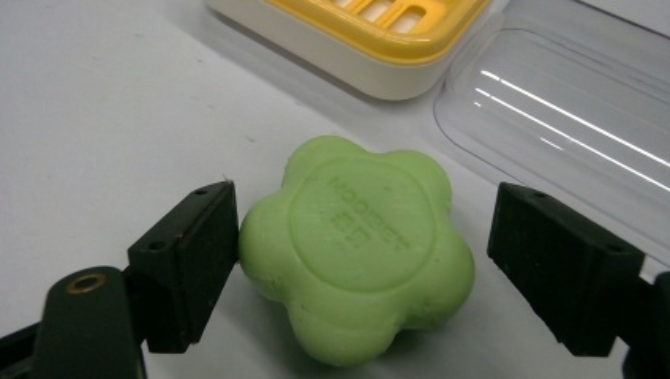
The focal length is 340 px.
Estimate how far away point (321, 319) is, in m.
0.08
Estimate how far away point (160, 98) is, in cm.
15.0
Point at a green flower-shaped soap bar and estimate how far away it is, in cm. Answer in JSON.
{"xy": [354, 251], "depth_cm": 8.6}
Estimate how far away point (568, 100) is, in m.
0.16
